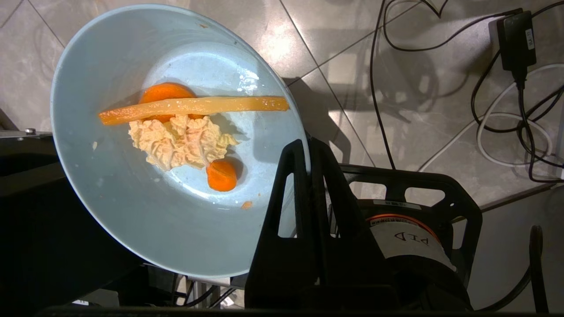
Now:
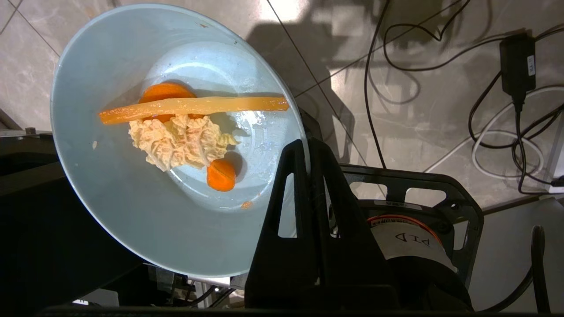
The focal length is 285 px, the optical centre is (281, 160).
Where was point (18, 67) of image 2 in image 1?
[18, 55]
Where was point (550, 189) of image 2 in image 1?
[561, 176]
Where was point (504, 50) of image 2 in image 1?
[502, 25]
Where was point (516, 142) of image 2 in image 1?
[522, 125]
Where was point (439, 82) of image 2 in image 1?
[440, 62]
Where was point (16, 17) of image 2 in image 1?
[23, 4]
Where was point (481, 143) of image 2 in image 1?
[485, 127]
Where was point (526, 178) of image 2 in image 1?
[536, 164]
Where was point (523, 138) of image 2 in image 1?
[528, 120]
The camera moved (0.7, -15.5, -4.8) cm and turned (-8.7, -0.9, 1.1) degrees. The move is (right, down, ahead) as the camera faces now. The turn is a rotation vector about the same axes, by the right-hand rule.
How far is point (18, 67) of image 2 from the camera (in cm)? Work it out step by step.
In image 1: (18, 55)
Lens distortion: small
Without the rotation = (18, 55) rotated by (8.7, 0.9, -1.1) degrees = (6, 10)
Disparity in y = 10 - 67 = -57 px
Pixels from centre = 10 - 160 = -150 px
Depth = (focal length * move down - pixels from centre * move ahead) / disparity = (285 * (-15.5) - (-150) * (-4.8)) / (-57) = (-4417.5 - 720) / (-57) = -5137.5 / (-57) = 90.1 cm
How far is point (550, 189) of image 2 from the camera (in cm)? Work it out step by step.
In image 1: (561, 176)
Lens distortion: too large to triangulate
Depth by eye: about 73.0 cm
